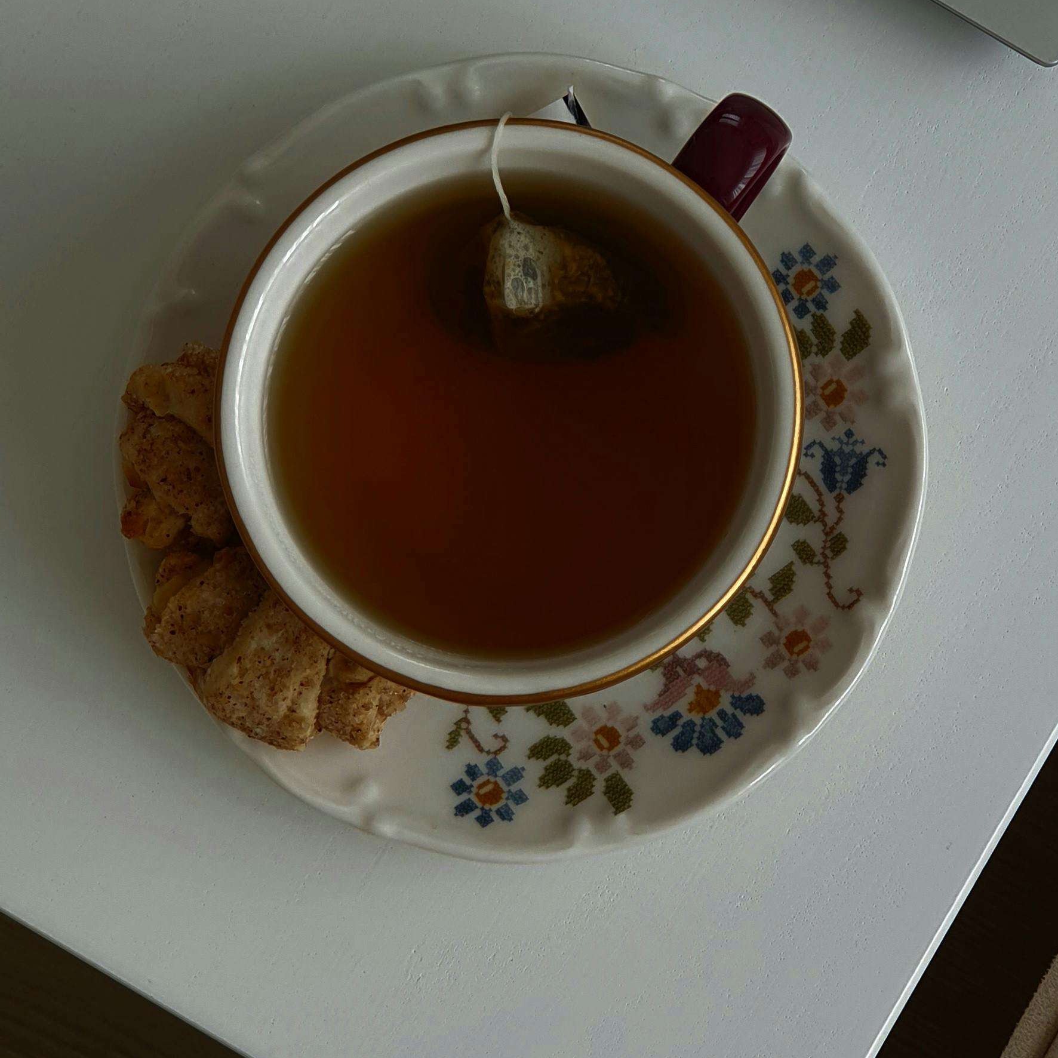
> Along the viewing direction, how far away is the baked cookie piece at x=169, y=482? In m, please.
0.369
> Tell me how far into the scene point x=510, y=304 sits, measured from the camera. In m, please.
0.358
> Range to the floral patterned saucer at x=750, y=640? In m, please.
0.381
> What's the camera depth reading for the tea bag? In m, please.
0.359
